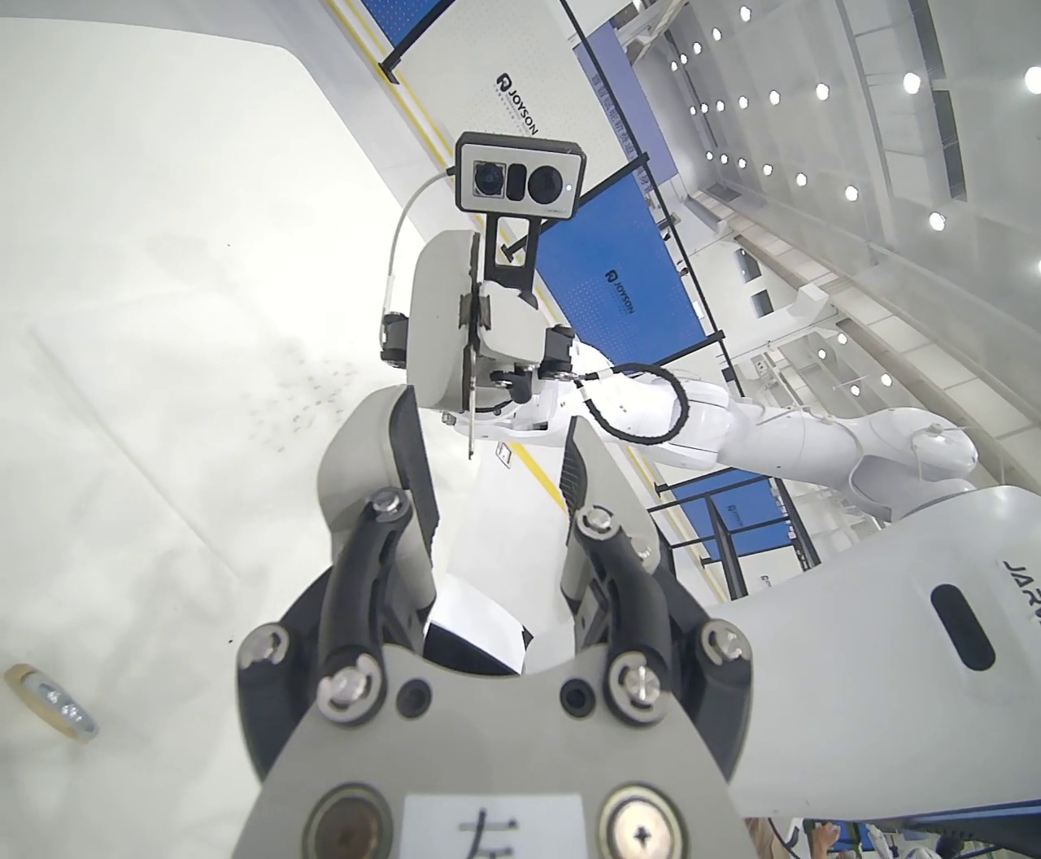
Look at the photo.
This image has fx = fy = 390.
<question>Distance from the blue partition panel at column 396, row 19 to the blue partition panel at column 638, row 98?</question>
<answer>2848 mm.</answer>
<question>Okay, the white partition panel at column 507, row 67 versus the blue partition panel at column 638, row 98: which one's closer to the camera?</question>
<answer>The white partition panel.</answer>
